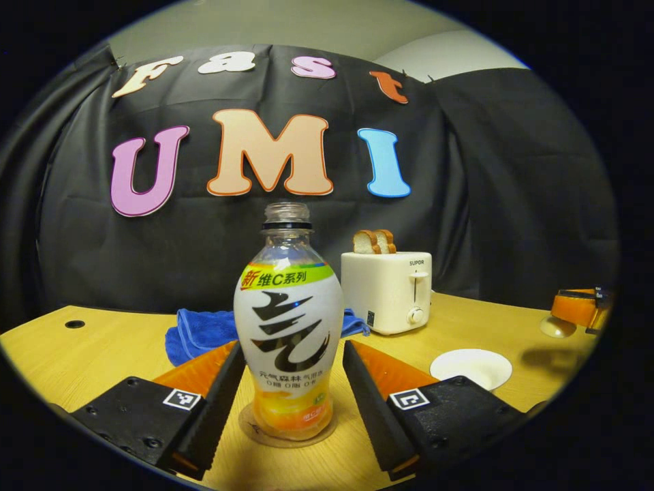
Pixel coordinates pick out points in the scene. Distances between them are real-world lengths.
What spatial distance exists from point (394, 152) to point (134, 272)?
38.76 inches

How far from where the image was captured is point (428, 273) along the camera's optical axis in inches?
15.40

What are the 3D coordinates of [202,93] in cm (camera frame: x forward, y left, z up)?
(48.6, 40.0, 61.3)

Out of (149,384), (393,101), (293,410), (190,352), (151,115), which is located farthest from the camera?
(393,101)

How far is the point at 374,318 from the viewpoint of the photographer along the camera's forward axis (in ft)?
1.263

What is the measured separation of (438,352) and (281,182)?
23.27 inches

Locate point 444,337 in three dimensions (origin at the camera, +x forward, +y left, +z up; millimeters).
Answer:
(336, -228, -190)

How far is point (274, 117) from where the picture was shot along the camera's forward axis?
574mm

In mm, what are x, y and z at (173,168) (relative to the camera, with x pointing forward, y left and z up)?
(470, 425, 257)

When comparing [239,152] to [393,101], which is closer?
[239,152]

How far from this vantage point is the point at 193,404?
51 mm

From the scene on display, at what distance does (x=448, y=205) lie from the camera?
2.671 feet

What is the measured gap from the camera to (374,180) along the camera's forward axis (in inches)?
27.95

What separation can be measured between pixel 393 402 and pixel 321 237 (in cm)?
59.7

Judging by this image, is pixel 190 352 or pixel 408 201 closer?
pixel 190 352

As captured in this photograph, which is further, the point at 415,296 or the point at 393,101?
the point at 393,101

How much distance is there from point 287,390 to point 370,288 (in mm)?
323

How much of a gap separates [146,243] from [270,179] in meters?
0.409

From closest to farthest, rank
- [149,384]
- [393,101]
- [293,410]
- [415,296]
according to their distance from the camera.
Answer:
[149,384] → [293,410] → [415,296] → [393,101]

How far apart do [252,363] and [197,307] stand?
0.531 m

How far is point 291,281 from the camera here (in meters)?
0.096

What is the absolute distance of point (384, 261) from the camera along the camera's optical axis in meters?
0.381

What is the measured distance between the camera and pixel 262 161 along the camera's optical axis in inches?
21.88
